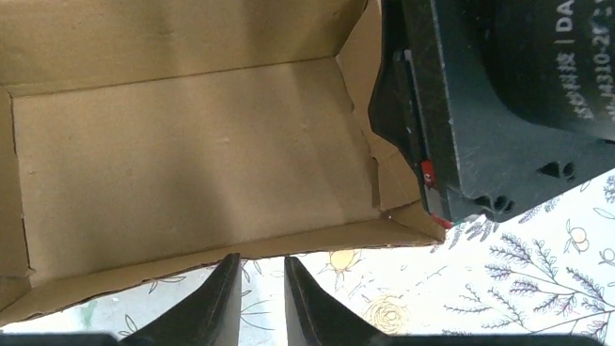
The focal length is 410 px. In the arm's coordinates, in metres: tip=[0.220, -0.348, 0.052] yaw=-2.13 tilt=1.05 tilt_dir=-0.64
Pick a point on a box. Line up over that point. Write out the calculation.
Box: pixel (159, 143)
Where the gripper would land: (253, 269)
Gap right in the image ≈ -0.047 m
Gap up in the image ≈ 0.062 m
Image right, in the arm's axes = (cos(yaw), sin(yaw)) = (cos(-2.13), sin(-2.13)) = (-0.531, -0.848)
Image up, in the arm's axes = (-sin(yaw), cos(yaw)) = (0.848, -0.531)
Move = gap right * image right + gap up * image up = -0.047 * (-0.531, -0.848) + 0.062 * (0.848, -0.531) = (0.078, 0.007) m
Target = tip + move = (0.220, -0.348) + (0.078, 0.007) = (0.298, -0.341) m
Distance to move = sqrt(0.078^2 + 0.007^2) = 0.078 m
Lined up before the move (within 0.02 m)? 0.078 >= 0.02, so no
